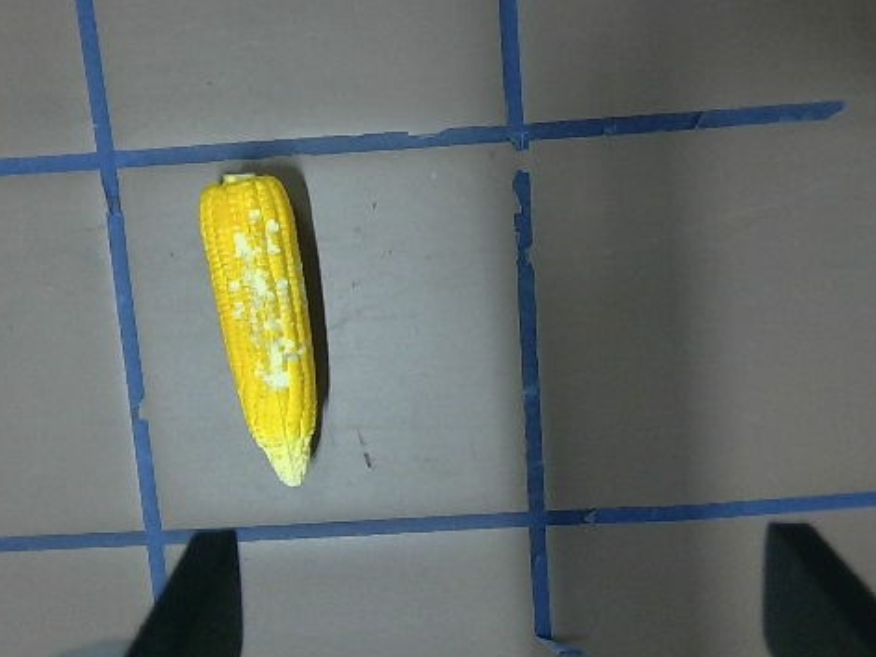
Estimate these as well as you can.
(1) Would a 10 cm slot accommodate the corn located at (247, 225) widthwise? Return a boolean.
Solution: True
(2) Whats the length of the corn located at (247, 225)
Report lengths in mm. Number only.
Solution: 182
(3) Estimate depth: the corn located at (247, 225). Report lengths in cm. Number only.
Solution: 45.7
